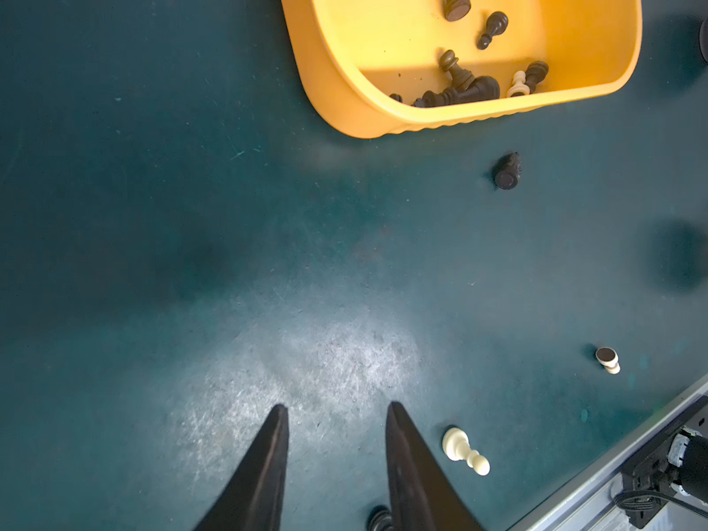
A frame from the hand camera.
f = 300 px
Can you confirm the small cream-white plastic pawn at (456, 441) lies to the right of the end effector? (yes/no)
Yes.
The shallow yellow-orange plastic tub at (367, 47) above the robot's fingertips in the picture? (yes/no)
Yes.
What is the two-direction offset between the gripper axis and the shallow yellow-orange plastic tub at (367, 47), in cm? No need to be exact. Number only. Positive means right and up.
(2, 12)
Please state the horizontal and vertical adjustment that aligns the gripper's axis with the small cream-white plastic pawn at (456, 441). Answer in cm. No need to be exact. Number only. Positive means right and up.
(9, -13)
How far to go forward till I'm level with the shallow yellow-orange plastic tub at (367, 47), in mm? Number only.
168
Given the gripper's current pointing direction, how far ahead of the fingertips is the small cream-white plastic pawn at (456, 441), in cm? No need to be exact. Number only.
8
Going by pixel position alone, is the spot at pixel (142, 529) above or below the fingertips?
Below.
